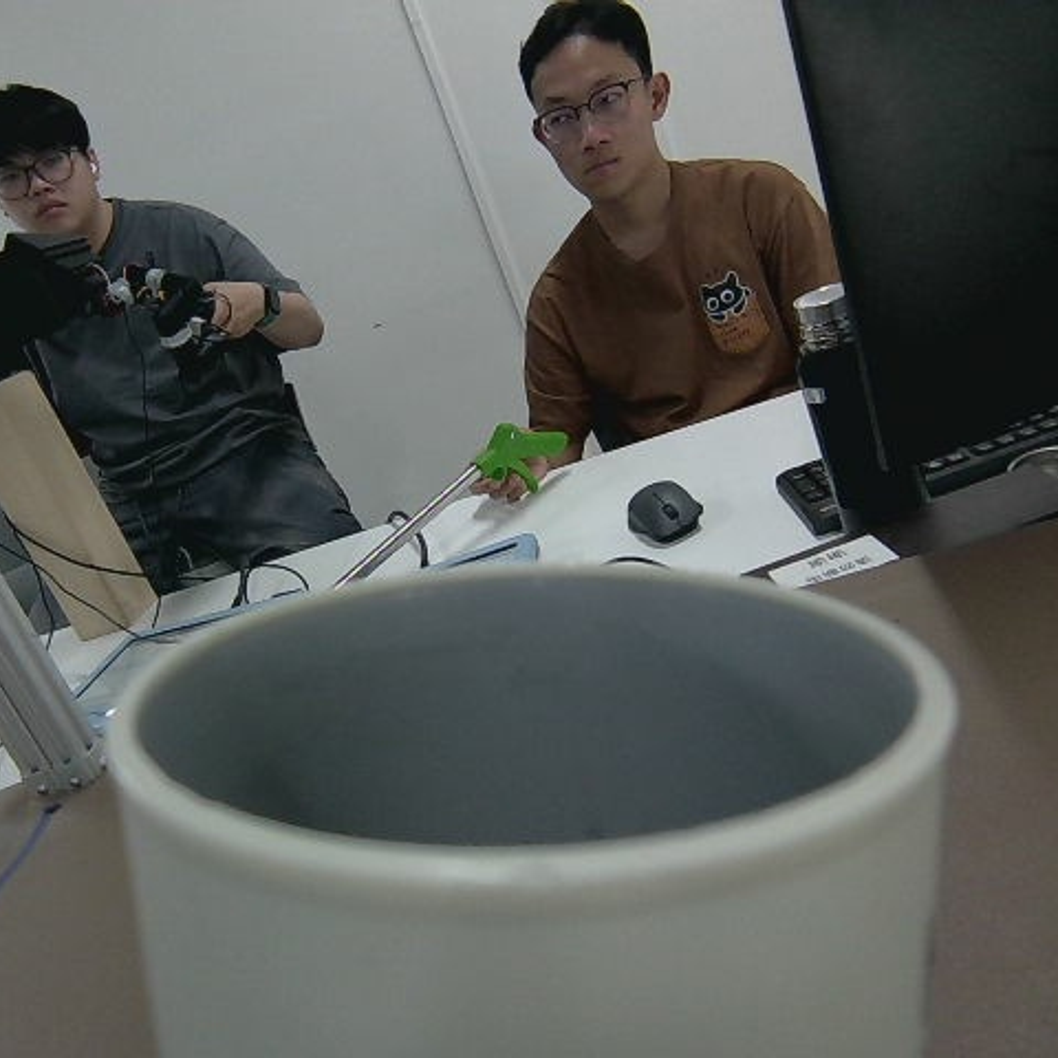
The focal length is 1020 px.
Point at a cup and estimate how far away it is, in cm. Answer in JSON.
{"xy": [549, 884], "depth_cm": 7.6}
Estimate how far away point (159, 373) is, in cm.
181.0
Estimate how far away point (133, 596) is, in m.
1.540
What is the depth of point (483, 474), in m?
1.250
